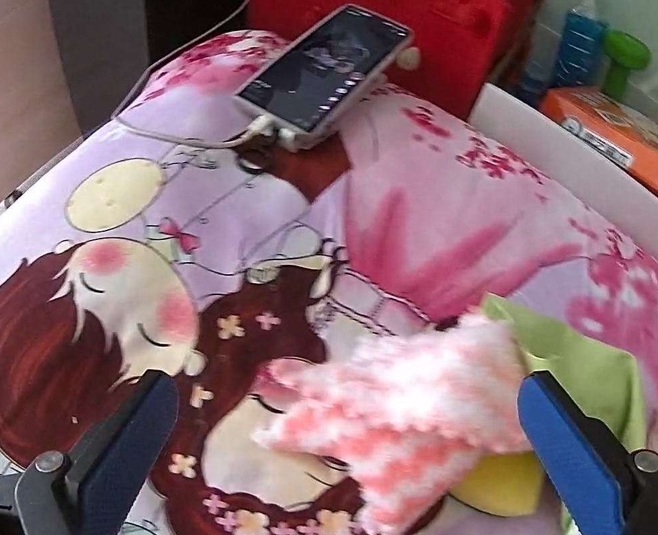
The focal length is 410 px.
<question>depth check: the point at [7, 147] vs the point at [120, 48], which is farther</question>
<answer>the point at [7, 147]</answer>
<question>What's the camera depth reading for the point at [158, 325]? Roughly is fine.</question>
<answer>The depth is 208 millimetres.</answer>
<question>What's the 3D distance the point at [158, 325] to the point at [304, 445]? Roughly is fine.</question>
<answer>Close to 100 millimetres.</answer>
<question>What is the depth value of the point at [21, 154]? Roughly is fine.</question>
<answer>The depth is 644 millimetres.</answer>
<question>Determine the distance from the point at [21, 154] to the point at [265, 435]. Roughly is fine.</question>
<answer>Just about 813 millimetres.</answer>
